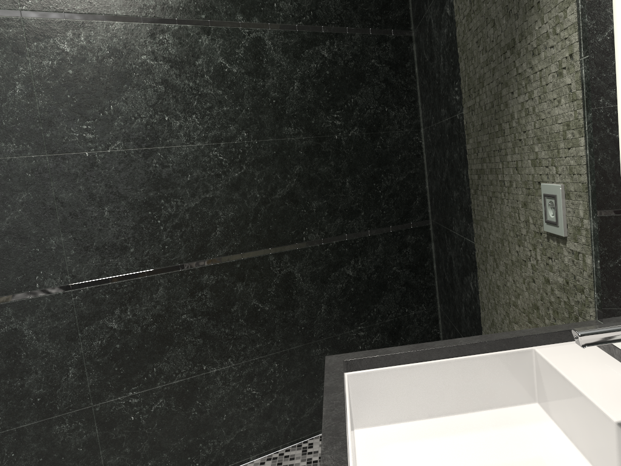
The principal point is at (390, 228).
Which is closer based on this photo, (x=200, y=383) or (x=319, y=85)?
(x=200, y=383)

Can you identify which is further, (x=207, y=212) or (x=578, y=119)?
(x=207, y=212)

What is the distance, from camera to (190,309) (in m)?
2.53

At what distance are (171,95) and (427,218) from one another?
5.19 ft

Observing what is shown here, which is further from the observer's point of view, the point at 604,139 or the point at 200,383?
the point at 200,383

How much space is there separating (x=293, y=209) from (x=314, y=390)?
1.00 meters

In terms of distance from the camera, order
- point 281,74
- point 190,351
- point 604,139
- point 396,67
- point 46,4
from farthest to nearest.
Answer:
point 396,67
point 281,74
point 190,351
point 46,4
point 604,139

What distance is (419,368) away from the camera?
1125 mm

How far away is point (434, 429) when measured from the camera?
3.59ft

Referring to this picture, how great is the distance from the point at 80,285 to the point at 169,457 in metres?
0.92

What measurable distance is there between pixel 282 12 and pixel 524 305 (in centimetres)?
195

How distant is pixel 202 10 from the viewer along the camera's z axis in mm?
2494

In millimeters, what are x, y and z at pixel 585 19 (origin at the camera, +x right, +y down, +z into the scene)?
(408, -436, 1105)

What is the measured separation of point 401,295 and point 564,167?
2016 millimetres

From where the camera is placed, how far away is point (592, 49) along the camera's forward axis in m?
1.00

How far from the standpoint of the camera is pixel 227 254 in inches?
103

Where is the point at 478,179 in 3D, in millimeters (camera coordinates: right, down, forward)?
(344, -194, 2068)

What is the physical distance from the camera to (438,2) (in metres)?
2.40

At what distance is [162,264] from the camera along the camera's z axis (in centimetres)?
246

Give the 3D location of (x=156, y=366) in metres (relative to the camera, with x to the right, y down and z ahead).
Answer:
(-1.09, 0.64, 2.47)

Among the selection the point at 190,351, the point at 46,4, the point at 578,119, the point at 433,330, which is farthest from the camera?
the point at 433,330

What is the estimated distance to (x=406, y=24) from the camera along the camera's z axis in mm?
3106

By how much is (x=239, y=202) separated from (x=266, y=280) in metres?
0.42
